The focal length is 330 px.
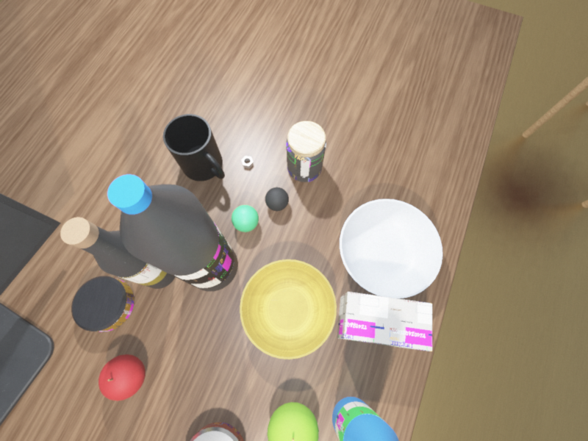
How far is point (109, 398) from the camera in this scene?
457mm

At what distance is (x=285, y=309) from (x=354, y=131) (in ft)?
1.216

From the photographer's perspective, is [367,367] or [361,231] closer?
[367,367]

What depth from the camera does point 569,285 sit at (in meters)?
1.258

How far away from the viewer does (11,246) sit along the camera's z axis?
0.453 metres

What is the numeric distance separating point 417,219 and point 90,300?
1.793ft

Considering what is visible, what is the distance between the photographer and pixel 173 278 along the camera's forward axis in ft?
1.813

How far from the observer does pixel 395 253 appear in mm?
569

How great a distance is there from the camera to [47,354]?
50.8 centimetres

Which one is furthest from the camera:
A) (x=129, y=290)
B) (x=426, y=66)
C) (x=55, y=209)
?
(x=426, y=66)

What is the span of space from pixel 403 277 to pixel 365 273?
0.211 ft

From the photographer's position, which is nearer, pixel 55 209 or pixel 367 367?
pixel 367 367

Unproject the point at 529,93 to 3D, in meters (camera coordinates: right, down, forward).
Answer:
(1.121, -0.603, 1.557)

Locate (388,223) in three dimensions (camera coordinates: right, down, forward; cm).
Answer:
(16.8, 0.5, 58.2)

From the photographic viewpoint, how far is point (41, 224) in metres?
0.480

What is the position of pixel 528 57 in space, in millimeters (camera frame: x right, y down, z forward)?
(1166, -811, 1629)

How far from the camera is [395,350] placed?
1.709ft

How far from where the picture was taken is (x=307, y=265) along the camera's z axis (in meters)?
0.522

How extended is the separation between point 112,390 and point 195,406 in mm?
120

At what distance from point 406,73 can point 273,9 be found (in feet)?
1.137

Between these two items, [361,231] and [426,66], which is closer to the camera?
[361,231]

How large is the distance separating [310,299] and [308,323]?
0.037 metres

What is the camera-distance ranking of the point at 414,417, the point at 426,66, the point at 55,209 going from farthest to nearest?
1. the point at 426,66
2. the point at 55,209
3. the point at 414,417
